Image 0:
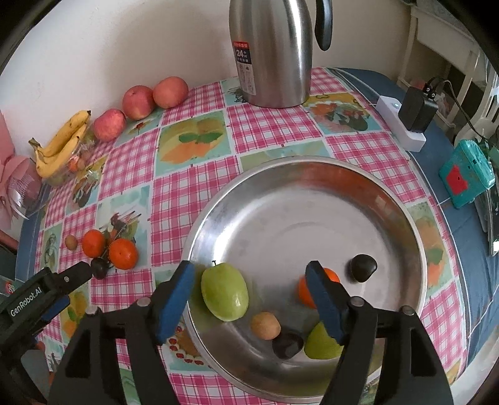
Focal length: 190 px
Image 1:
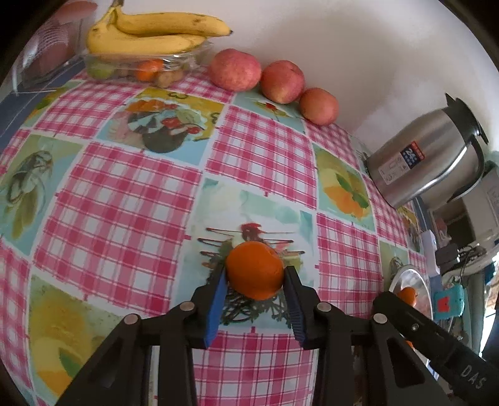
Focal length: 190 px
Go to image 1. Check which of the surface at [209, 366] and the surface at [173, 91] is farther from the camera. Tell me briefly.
My answer is the surface at [173, 91].
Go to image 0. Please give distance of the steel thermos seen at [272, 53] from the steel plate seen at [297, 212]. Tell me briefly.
roughly 218 millimetres
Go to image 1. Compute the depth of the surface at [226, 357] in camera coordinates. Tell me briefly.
Depth: 108 millimetres.
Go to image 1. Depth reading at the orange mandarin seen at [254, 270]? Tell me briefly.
Roughly 109 millimetres.
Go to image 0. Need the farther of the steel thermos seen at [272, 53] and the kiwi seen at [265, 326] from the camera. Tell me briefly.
The steel thermos is deeper.
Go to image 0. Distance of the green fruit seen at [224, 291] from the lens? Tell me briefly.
It's about 140 millimetres away.
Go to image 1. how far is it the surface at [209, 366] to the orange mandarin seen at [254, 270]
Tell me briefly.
Estimated: 77 millimetres.
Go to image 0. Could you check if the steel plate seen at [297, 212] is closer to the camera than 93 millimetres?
no
